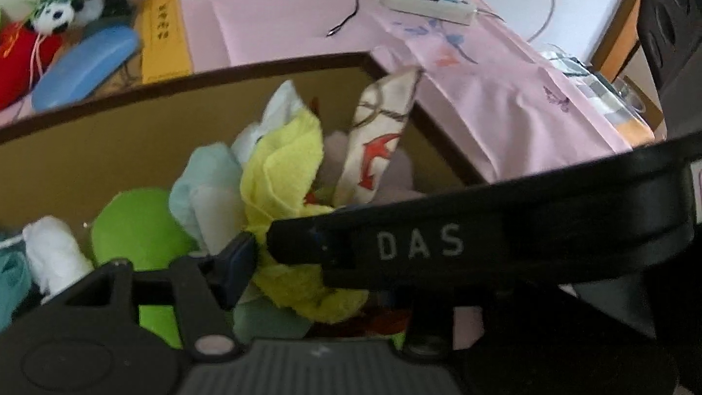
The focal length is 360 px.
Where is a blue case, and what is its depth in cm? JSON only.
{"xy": [82, 66], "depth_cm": 30.2}
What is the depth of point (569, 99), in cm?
46.3
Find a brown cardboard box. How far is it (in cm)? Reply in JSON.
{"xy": [67, 138], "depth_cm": 17.7}
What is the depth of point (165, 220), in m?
0.18
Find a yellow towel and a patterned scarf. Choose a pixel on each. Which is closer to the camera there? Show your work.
Yellow towel: pixel (284, 168), depth ~ 16.9 cm
Patterned scarf: pixel (376, 138), depth ~ 20.2 cm
Comparison: 16.9 < 20.2
Closer: yellow towel
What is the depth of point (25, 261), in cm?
13.9
